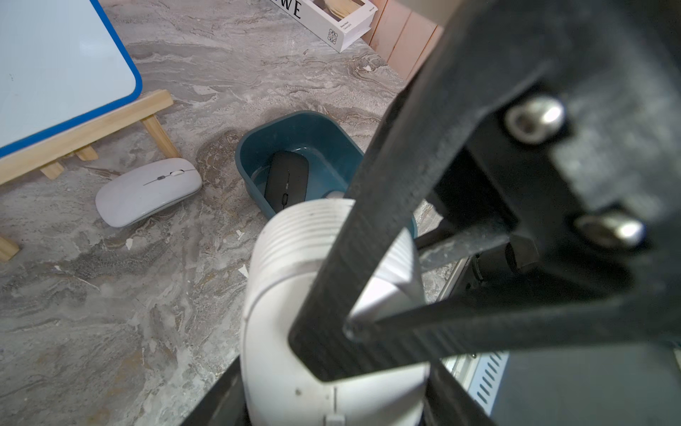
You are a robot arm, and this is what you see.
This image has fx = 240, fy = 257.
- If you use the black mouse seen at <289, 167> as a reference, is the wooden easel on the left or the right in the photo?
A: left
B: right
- A
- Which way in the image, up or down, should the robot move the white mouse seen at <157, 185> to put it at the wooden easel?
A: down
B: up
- B
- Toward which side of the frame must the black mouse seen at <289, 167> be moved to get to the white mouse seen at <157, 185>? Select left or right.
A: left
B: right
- A
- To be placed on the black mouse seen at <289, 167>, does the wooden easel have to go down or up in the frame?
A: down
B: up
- A
